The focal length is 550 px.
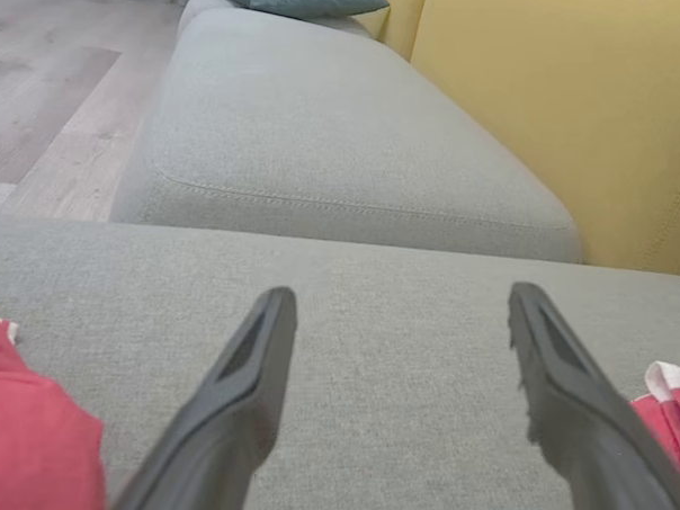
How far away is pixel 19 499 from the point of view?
157mm

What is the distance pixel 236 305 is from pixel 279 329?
24.1cm

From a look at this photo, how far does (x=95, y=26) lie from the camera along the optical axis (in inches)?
97.18

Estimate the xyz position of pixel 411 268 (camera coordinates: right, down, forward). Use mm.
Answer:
(54, 10, 413)

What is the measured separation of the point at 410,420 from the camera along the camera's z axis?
0.871ft

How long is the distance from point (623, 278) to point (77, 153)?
123.3 centimetres

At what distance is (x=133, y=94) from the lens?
1780 millimetres

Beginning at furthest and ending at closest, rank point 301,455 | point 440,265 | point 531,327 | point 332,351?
1. point 440,265
2. point 332,351
3. point 301,455
4. point 531,327

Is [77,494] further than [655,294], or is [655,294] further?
[655,294]

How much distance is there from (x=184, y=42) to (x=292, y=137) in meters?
0.61

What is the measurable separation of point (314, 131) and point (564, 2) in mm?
512

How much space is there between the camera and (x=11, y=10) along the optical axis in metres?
2.42

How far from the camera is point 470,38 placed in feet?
3.90

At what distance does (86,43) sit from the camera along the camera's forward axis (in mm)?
2182

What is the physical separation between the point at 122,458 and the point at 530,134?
0.84 meters

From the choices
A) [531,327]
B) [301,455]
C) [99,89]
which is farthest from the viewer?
[99,89]

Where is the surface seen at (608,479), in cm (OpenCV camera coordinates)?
(3.2, 2.7, 6.3)

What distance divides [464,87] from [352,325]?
97.9cm

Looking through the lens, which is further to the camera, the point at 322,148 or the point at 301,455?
the point at 322,148

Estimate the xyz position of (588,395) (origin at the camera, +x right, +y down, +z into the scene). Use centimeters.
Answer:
(3.3, 1.9, 7.1)

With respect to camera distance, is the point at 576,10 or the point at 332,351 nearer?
the point at 332,351

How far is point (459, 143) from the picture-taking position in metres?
0.80

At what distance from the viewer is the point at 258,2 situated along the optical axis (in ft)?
4.85
